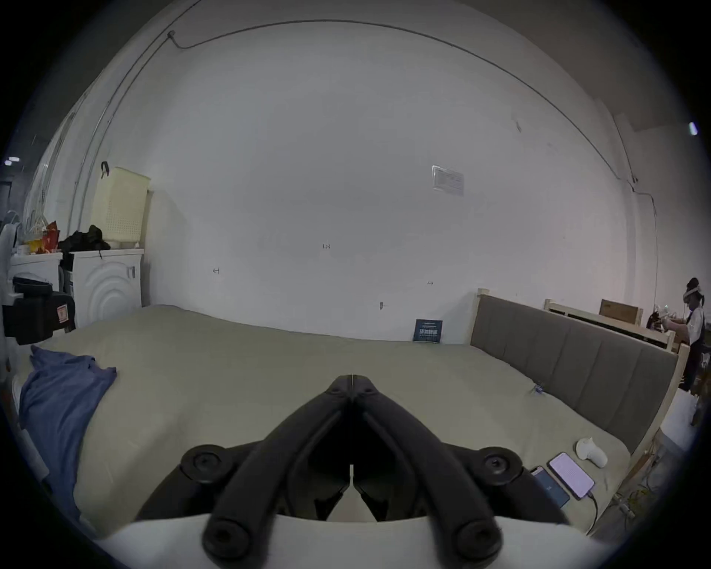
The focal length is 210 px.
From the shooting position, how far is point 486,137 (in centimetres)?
110.0

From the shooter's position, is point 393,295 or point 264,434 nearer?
point 264,434

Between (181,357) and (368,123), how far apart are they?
4.958 ft

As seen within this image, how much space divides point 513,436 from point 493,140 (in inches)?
69.77

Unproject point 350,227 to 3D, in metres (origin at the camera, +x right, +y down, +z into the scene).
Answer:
(-0.027, -0.311, 1.105)

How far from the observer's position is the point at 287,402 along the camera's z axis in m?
0.492

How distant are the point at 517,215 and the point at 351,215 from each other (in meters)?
1.214

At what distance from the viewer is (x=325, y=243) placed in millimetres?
1102

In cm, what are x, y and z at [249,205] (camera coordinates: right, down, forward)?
(-60.5, -45.4, 104.3)

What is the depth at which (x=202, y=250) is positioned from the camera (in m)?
1.042

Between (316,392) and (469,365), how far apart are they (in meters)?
0.682

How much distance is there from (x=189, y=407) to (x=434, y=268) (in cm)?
125.5

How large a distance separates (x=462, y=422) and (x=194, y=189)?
68.41 inches

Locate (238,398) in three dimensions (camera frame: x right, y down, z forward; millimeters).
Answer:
(-314, 305, 454)

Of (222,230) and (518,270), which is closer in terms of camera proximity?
(222,230)

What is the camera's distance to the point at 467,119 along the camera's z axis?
107.4cm

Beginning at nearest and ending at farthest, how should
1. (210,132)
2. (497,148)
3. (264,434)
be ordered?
(264,434), (210,132), (497,148)

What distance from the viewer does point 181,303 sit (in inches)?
41.57

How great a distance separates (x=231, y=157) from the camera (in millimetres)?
996

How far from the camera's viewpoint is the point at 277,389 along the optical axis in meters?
0.544

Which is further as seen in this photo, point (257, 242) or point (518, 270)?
point (518, 270)

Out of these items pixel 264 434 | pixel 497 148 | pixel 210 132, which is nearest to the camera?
pixel 264 434

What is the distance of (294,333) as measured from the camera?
3.443 ft
